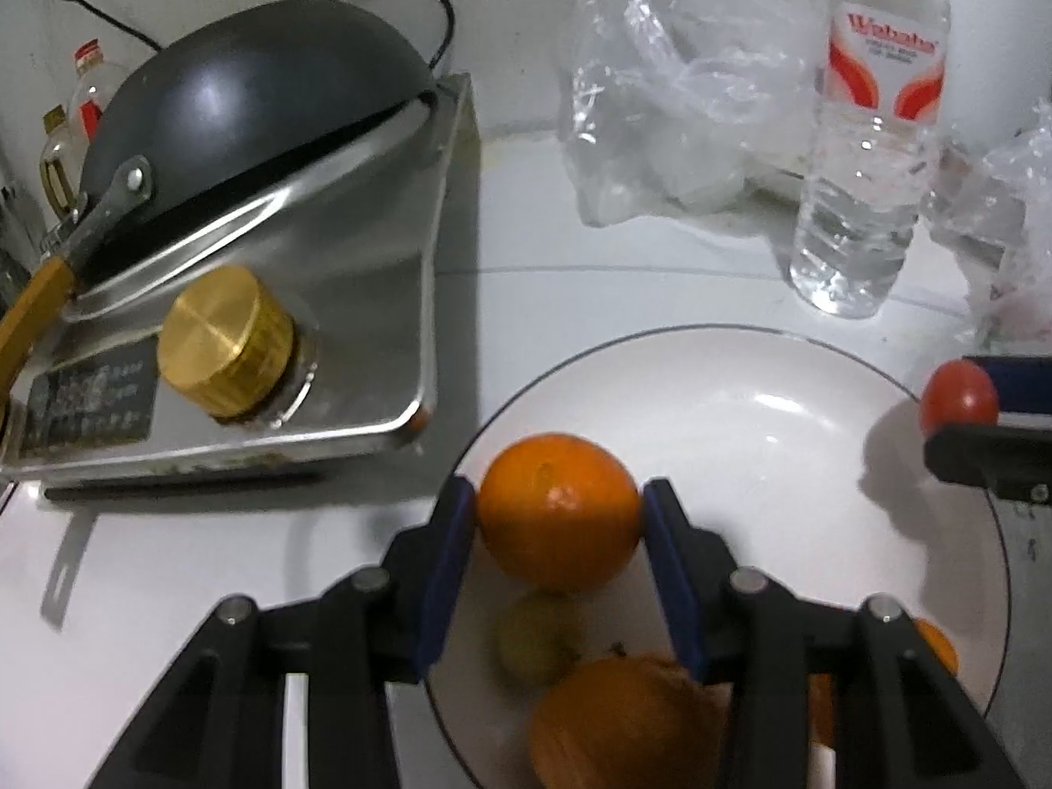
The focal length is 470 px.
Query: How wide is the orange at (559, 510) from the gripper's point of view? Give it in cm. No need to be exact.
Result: 4 cm, roughly.
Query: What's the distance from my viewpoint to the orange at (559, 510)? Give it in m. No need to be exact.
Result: Estimated at 0.10 m.
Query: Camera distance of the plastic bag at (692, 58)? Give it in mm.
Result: It's 204 mm away.
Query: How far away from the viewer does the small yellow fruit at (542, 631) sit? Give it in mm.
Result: Around 103 mm.
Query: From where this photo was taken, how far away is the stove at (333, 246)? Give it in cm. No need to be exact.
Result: It's about 15 cm away.
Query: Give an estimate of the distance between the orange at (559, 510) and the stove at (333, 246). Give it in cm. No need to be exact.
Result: I'd say 12 cm.
